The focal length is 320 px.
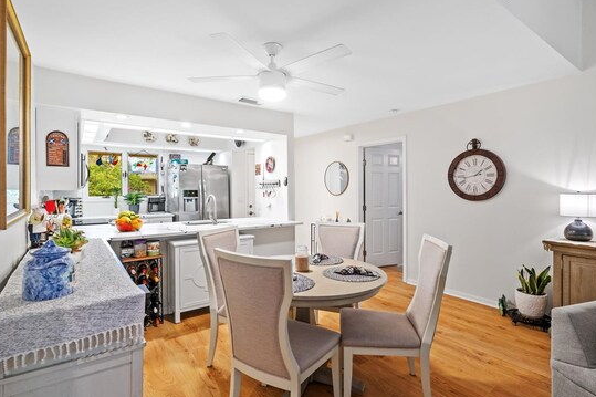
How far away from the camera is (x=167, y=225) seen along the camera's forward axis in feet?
12.6

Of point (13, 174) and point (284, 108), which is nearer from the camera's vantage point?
point (13, 174)

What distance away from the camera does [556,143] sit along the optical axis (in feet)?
10.2

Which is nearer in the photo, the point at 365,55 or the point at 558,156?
the point at 365,55

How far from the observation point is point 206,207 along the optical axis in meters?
5.89

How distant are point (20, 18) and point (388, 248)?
5.24 meters

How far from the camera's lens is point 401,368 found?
2.36m

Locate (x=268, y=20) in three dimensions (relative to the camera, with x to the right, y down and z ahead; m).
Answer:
(-0.19, -1.15, 2.01)

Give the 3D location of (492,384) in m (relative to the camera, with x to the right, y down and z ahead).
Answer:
(1.28, 1.22, 2.19)

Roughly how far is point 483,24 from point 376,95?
1.61 m

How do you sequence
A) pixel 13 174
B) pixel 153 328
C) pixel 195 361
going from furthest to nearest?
pixel 153 328 > pixel 195 361 > pixel 13 174

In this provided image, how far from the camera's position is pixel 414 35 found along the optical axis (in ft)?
7.21

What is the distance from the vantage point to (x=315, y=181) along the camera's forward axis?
6154 millimetres

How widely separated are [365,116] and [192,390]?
12.9 feet

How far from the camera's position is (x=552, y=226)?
10.3 ft

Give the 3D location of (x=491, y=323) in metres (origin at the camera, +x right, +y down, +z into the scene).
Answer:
(1.85, 1.19, 3.16)

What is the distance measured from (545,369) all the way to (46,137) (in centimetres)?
428

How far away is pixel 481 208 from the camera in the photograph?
3692 millimetres

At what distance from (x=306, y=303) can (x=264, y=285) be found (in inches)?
15.5

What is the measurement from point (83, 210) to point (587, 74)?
703cm

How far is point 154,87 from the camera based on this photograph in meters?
3.27

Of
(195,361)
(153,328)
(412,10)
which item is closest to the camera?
(412,10)

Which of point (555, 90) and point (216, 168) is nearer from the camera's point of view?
point (555, 90)
